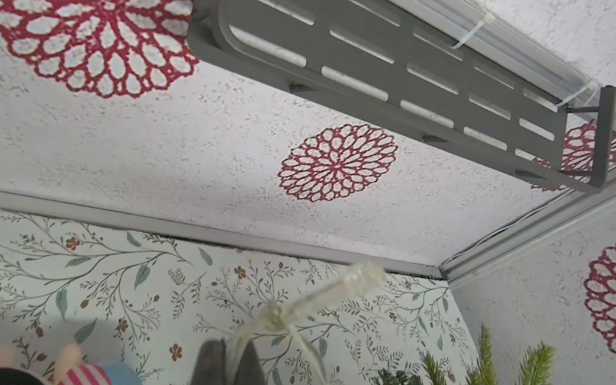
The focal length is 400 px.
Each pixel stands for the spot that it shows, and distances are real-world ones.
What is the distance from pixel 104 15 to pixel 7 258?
0.908ft

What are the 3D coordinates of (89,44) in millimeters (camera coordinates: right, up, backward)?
(-207, 131, -334)

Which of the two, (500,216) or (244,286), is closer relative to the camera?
(244,286)

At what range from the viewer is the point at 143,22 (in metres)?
0.332

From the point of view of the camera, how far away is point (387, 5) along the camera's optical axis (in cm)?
33.6

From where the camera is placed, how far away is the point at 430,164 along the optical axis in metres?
0.632

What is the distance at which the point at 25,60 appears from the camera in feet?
1.077

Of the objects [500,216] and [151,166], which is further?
[500,216]

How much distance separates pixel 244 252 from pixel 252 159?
5.87 inches

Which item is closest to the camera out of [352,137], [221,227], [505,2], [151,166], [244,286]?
[505,2]

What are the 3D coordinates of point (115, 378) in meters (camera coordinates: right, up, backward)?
(-0.176, -0.157, -0.359)

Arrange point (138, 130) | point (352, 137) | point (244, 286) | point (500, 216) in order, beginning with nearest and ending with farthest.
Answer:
point (138, 130) < point (352, 137) < point (244, 286) < point (500, 216)

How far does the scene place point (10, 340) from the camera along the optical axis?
0.371 meters

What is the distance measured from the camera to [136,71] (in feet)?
1.223

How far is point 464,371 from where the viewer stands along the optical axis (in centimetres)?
75.8

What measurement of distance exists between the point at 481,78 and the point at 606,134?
17.5 cm

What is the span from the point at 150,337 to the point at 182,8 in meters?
0.347

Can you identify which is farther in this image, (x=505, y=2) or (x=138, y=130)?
(x=138, y=130)

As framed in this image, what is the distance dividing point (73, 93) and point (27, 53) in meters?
0.059

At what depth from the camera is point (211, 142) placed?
1.593 feet

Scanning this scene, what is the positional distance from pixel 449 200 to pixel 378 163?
20.4cm

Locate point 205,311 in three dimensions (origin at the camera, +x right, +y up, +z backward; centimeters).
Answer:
(-13.6, -14.1, -52.0)

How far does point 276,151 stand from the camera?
20.71 inches
